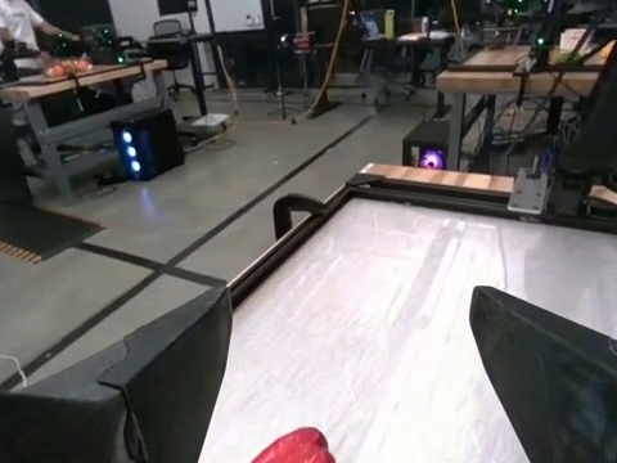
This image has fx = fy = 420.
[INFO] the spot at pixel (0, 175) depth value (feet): 10.4
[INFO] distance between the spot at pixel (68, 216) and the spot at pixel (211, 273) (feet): 4.9
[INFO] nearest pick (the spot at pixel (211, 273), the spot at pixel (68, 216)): spot at pixel (211, 273)
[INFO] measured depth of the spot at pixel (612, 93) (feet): 1.6
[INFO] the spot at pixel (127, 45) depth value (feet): 11.8
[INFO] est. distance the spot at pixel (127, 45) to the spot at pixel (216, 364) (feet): 13.7
